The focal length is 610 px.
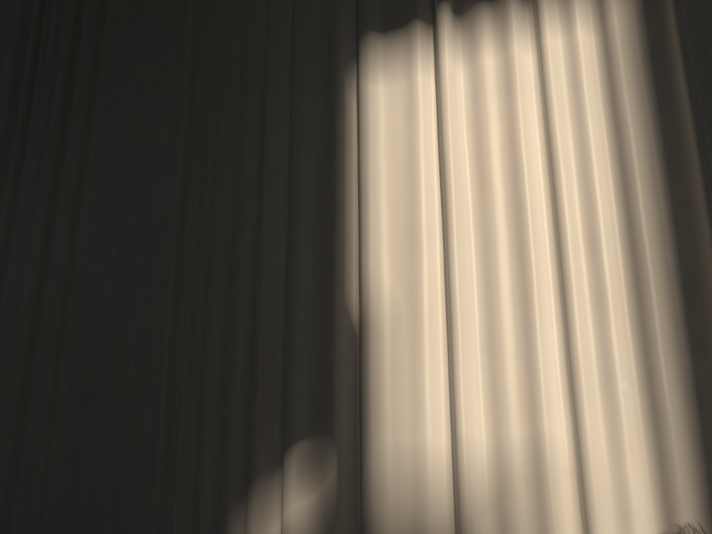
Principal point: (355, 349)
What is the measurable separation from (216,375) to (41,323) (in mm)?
1927

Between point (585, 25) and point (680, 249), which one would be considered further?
point (585, 25)

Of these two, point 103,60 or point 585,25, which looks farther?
point 103,60

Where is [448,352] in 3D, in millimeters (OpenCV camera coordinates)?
(560, 20, 3690)

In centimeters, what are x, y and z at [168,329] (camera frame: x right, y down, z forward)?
(-137, -14, 446)

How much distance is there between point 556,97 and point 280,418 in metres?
2.66

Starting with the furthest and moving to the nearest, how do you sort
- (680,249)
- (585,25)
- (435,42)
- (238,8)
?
(238,8) > (435,42) > (585,25) > (680,249)

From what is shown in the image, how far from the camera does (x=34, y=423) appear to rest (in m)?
4.88

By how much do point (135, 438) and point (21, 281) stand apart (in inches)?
79.2

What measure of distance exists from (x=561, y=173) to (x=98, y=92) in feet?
13.8

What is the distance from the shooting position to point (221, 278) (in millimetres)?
4462

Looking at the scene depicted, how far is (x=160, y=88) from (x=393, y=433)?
11.7ft

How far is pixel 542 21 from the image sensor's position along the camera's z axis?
12.6 feet

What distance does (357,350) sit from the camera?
3.96 m

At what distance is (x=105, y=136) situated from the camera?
17.4ft

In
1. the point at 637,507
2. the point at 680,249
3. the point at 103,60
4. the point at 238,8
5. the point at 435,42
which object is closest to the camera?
the point at 637,507

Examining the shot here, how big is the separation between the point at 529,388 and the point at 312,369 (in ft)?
4.54

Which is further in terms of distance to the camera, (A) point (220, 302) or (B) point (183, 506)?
(A) point (220, 302)

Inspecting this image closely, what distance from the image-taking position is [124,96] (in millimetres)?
5306

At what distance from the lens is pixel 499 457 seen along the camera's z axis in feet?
11.2

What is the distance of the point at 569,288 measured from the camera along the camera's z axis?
3.42 meters

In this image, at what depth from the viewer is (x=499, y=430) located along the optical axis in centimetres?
343

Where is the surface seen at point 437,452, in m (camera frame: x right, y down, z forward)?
(0.47, 0.60, 3.55)
